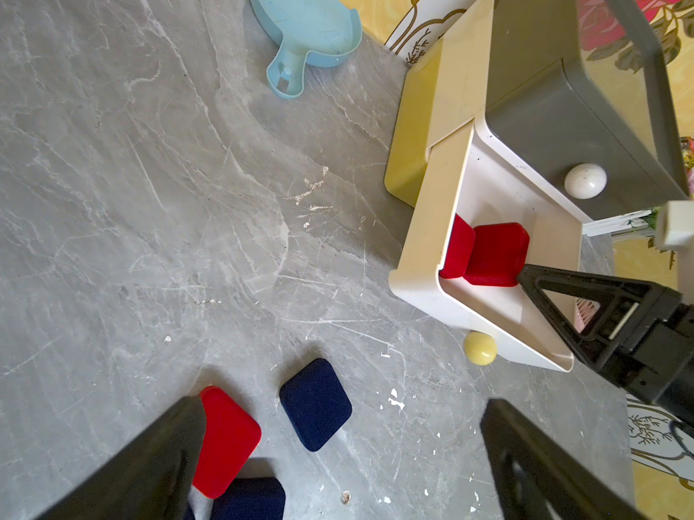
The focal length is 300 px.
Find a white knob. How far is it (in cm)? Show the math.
Pixel: (587, 177)
Edge pixels: (585, 163), (585, 198)
Size in the image = 198 - 163 = 35 px
Real size ≈ 2.9 cm
Depth = focal length · real size / size in the image = 300 · 2.9 / 35 = 24.9 cm
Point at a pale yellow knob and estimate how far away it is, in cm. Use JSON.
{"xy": [481, 346], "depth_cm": 26.5}
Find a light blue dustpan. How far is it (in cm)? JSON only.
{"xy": [313, 27], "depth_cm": 36.6}
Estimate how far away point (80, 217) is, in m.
0.225
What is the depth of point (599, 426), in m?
0.533
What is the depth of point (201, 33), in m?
0.299
